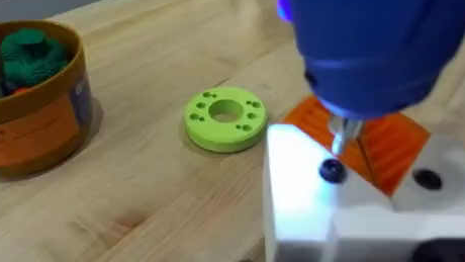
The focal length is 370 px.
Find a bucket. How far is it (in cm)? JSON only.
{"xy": [13, 134], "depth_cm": 30.5}
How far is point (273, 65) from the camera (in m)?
0.51
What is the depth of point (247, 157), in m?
0.38
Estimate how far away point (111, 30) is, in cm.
56.7
